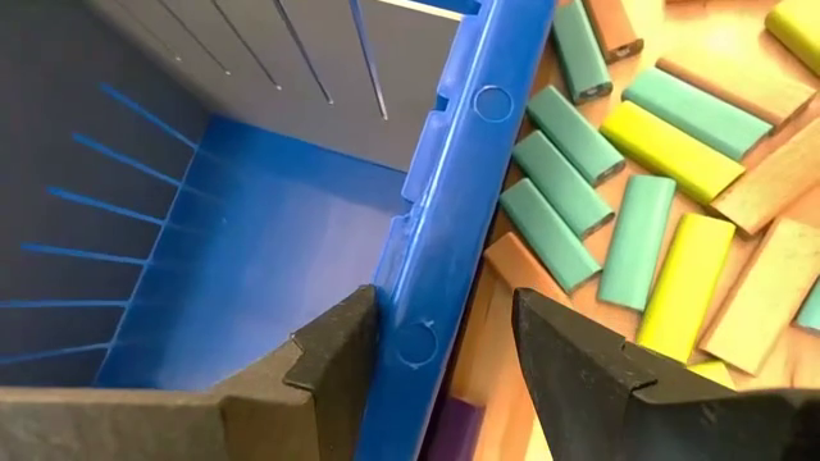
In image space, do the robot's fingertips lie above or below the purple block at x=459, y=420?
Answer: Above.
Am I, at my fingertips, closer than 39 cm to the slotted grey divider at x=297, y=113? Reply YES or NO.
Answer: YES.
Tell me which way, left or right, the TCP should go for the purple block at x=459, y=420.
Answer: Right.
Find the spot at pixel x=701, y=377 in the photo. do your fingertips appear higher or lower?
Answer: Higher.
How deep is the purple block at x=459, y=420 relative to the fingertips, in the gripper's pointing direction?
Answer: About 0.096 m.
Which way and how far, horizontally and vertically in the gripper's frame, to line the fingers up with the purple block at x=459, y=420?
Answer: Right: 0.017 m and down: 0.133 m.
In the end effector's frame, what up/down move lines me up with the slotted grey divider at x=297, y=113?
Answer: Up: 0.039 m.
